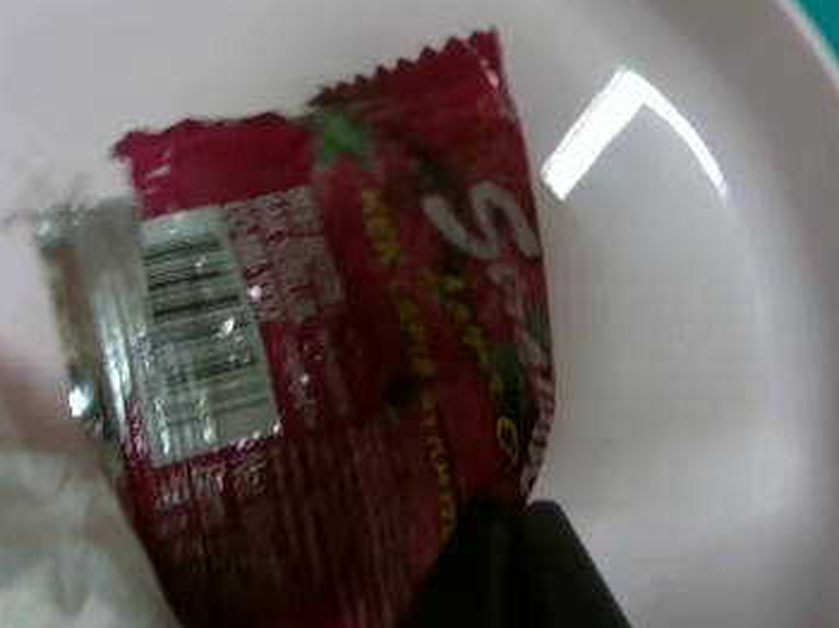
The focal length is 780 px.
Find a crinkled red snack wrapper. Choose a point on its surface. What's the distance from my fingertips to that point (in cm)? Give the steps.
Where the fingertips would meet: pixel (511, 535), depth ≈ 9.5 cm
Crinkled red snack wrapper: pixel (332, 363), depth ≈ 10.1 cm
Ahead = object depth − fingertip depth = 10.1 − 9.5 = 0.6 cm
Right of the fingertips ≈ -2.3 cm
Down from the fingertips ≈ -2.0 cm
Total distance = √(ahead² + right² + down²) = √(0.6² + (-2.3)² + (-2.0)²) = 3.1 cm
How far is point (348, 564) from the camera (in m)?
0.101
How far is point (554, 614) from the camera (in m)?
0.065
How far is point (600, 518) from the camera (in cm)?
11.9
